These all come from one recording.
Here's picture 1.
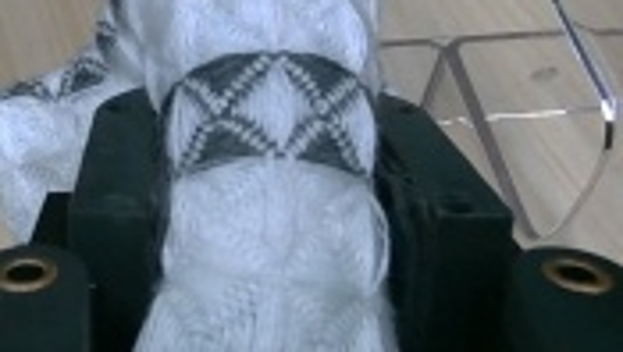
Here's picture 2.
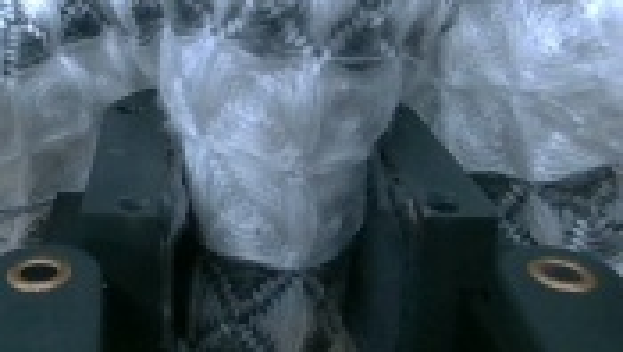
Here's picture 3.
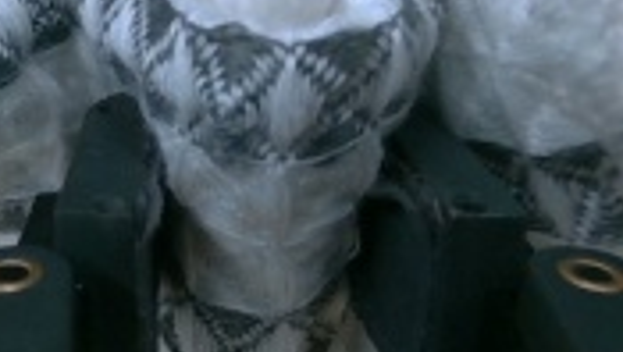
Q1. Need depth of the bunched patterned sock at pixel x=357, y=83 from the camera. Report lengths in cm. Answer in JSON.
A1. {"result_cm": 7.2}

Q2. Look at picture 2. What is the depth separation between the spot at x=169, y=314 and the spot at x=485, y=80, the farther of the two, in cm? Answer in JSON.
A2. {"result_cm": 2.0}

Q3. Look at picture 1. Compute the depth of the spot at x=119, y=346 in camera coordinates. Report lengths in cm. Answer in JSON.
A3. {"result_cm": 7.6}

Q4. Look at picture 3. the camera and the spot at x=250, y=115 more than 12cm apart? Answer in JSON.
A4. {"result": false}

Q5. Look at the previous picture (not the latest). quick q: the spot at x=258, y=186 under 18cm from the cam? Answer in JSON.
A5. {"result": true}

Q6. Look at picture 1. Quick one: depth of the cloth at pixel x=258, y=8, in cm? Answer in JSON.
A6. {"result_cm": 10.1}

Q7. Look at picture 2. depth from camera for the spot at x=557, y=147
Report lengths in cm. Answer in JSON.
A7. {"result_cm": 9.6}

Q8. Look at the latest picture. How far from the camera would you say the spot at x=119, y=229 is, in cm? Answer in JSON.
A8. {"result_cm": 6.9}

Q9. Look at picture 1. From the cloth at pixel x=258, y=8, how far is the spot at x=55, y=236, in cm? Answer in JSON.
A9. {"result_cm": 4.1}

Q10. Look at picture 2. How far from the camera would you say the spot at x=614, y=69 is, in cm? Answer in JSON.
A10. {"result_cm": 9.1}

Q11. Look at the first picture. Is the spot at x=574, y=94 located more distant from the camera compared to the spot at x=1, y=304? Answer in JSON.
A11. {"result": true}

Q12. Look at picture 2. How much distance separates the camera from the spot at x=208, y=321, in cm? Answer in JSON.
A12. {"result_cm": 8.3}

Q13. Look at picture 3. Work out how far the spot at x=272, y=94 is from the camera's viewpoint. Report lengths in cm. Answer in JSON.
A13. {"result_cm": 6.9}

